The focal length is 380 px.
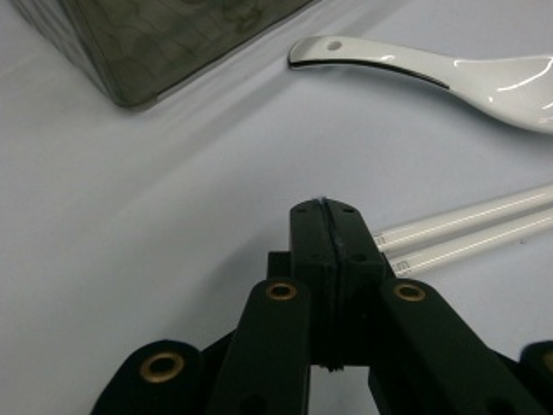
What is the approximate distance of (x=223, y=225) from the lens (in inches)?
5.25

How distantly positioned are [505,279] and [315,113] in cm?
9.3

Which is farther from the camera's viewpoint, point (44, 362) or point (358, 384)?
point (44, 362)

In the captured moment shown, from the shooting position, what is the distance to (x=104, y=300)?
4.82 inches

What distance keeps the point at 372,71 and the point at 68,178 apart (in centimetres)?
13.3

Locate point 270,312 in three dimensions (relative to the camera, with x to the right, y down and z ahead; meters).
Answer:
(-0.001, 0.019, 0.067)

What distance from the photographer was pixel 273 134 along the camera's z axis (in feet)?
0.49

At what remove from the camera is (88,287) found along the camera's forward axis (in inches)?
4.89

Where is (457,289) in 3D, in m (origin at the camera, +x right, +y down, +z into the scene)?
(0.060, 0.027, 0.122)

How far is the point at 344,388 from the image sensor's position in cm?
9.2

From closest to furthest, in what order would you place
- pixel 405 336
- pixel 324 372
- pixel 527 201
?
pixel 405 336, pixel 324 372, pixel 527 201

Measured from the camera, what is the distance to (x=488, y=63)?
0.513 ft

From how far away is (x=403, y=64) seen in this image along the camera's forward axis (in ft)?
0.49

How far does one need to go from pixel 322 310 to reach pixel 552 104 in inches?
5.53

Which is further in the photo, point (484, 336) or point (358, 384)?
point (484, 336)

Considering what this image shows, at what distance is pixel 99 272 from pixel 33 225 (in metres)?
0.03

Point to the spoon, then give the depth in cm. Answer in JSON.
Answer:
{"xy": [527, 82], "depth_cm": 15.3}

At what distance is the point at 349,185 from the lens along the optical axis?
140mm
